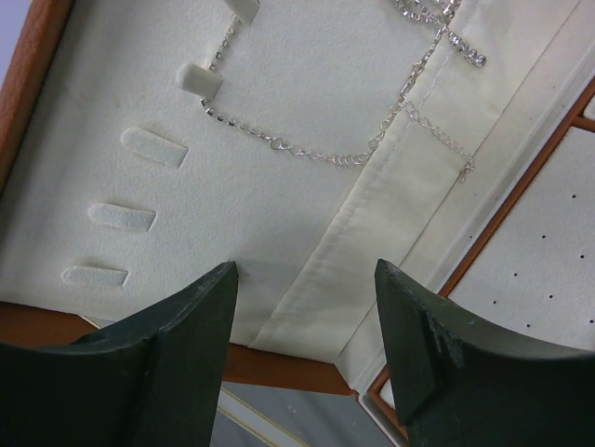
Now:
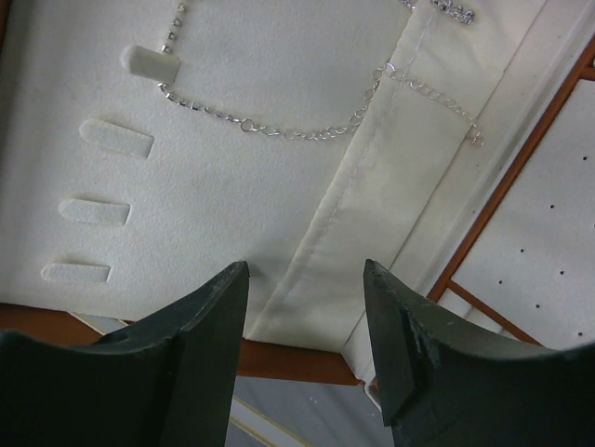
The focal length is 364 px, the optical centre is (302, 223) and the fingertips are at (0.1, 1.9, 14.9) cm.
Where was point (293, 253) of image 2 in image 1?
[302, 266]
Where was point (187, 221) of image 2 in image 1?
[208, 230]
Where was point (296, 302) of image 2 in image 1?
[299, 312]
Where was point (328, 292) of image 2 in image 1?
[330, 304]
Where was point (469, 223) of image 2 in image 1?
[467, 247]
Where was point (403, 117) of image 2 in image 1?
[414, 147]
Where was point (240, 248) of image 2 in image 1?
[254, 258]
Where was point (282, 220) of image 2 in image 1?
[296, 234]
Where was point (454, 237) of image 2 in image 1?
[452, 257]
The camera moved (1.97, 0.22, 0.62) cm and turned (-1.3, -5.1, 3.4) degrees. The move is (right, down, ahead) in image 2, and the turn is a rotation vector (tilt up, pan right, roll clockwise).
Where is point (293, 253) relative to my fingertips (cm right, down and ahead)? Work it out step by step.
In image 1: (302, 266)
Lens distortion: small
Corrected for the turn = (302, 266) rotated by (1.3, 5.1, -3.4) degrees = (337, 257)
Shift in x = 337 - 293 = 44 px
Pixels from centre = 337 - 302 = 35 px
Depth = (focal length * move right - pixels from centre * move ahead) / shift = (364 * 1.97 - 35 * 0.62) / 44 = (717.08 - 21.7) / 44 = 695.38 / 44 = 15.8 cm
Right of the camera = (x - centre x) * depth / focal length = (293 - 302) * 15.8 / 364 = -0.4 cm
Down from the camera = (y - centre y) * depth / focal length = (253 - 223) * 15.8 / 364 = 1.3 cm
Offset = (right, down, depth) - fingertips = (-0.4, 1.3, 15.8) - (0.1, 1.9, 14.9) = (-0.5, -0.6, 0.9) cm
Is that point where the fingertips would close? maybe
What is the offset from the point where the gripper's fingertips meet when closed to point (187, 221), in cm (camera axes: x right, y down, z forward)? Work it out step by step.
In image 1: (208, 230)
Lens distortion: small
Corrected for the turn = (208, 230) rotated by (1.3, 5.1, -3.4) degrees = (242, 226)
Shift in x = 242 - 187 = 55 px
Pixels from centre = 242 - 302 = -60 px
Depth = (focal length * move right - pixels from centre * move ahead) / shift = (364 * 1.97 - (-60) * 0.62) / 55 = (717.08 - (-37.2)) / 55 = 754.28 / 55 = 13.7 cm
Right of the camera = (x - centre x) * depth / focal length = (187 - 302) * 13.7 / 364 = -4.3 cm
Down from the camera = (y - centre y) * depth / focal length = (221 - 223) * 13.7 / 364 = -0.1 cm
Offset = (right, down, depth) - fingertips = (-4.3, -0.1, 13.7) - (0.1, 1.9, 14.9) = (-4.4, -2.0, -1.2) cm
Is that point where the fingertips would close? no
